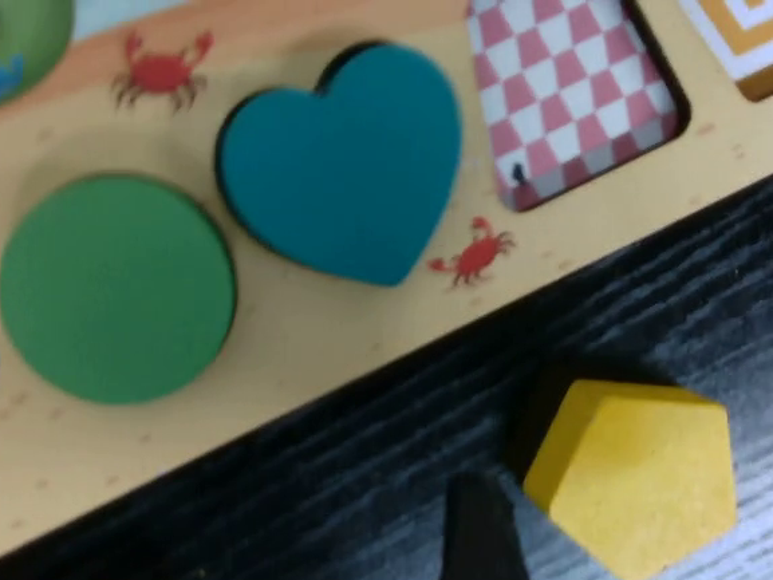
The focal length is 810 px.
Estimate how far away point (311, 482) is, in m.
0.148
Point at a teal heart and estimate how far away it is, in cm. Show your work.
Pixel: (344, 161)
Edges: (295, 260), (385, 42)
Apparent size = √((385 - 295)² + (260 - 42)²) = 236 px
Physical size ≈ 3.5 cm
Distance from the camera = focal length × physical size / apparent size = 810 × 3.5 / 236 = 12.0 cm
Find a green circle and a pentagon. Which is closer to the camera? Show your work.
Green circle: pixel (117, 288), depth ≈ 12.3 cm
Pentagon: pixel (633, 476), depth ≈ 14.4 cm
Comparison: 12.3 < 14.4
Closer: green circle
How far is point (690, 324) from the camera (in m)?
0.155
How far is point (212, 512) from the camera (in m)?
0.147
